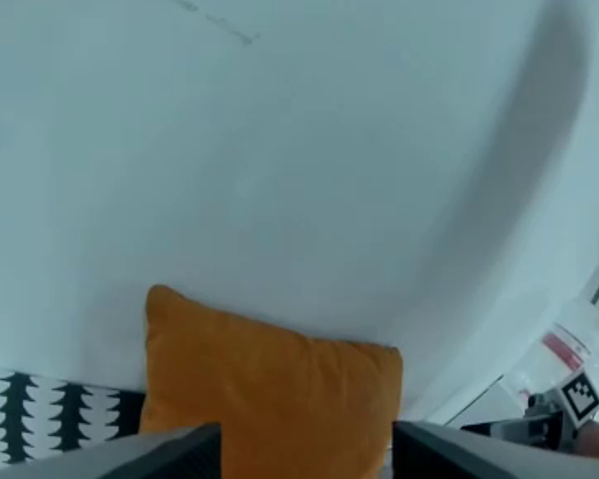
* **larger camera distance point (380, 213) or point (76, 298):** point (380, 213)
* **straight-line distance point (318, 379) to point (436, 341) (centimeters):** 38
* **camera proximity point (101, 260) vs point (318, 379):** point (101, 260)
* **farther from viewpoint point (436, 341) vs point (122, 221):** point (436, 341)
* **point (257, 170) camera depth (centimeters):** 20
* **direct distance point (380, 213)–point (257, 170) (centimeters):** 13
